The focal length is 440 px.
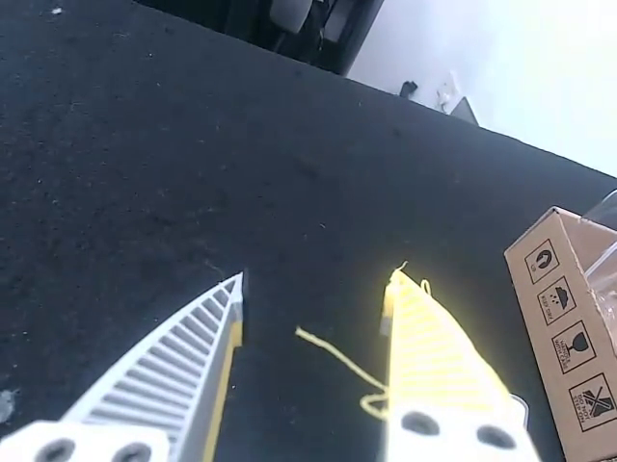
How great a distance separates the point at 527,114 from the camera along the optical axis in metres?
1.078

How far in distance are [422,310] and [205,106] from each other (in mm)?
248

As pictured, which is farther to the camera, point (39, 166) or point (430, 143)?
point (430, 143)

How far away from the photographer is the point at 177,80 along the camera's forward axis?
1.064 ft

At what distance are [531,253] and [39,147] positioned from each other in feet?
1.043

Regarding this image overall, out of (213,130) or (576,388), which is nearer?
(576,388)

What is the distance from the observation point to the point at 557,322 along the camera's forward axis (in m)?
0.260

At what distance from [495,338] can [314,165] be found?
16.5cm

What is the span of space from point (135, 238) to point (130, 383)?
0.155m

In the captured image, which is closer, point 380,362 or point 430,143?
point 380,362

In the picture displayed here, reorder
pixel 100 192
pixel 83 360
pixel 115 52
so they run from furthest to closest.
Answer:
pixel 115 52 > pixel 100 192 > pixel 83 360

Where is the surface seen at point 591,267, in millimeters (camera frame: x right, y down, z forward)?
(194, 28, 289)

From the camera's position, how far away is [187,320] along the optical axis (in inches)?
3.97

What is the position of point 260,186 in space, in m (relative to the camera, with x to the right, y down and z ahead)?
(-0.023, -0.025, 0.284)

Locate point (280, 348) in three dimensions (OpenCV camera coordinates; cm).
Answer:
(-0.8, 6.1, 21.4)

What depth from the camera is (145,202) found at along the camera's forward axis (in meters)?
0.243

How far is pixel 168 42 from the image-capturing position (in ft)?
1.148

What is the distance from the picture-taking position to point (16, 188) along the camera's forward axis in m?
0.220

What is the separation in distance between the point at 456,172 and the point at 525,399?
200 mm

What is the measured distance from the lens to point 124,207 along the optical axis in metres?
0.236

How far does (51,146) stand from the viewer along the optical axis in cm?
24.5

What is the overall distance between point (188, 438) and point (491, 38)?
4.674ft

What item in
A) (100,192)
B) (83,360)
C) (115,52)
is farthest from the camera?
(115,52)
